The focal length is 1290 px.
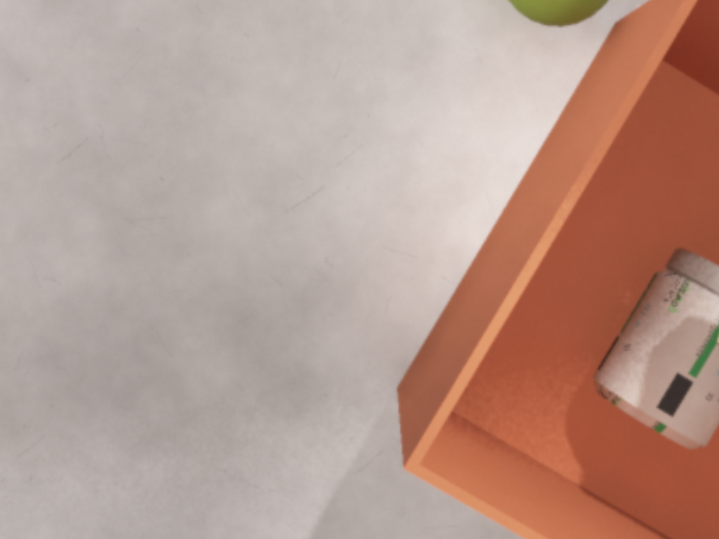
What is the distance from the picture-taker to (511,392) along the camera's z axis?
0.79m

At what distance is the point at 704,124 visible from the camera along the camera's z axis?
776mm

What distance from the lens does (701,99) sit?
0.78 metres

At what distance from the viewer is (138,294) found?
2.597 ft

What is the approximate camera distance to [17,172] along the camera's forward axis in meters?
0.79

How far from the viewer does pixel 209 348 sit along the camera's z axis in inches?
31.23

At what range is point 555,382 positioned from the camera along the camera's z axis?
0.79 metres

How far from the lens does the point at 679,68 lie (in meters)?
0.77
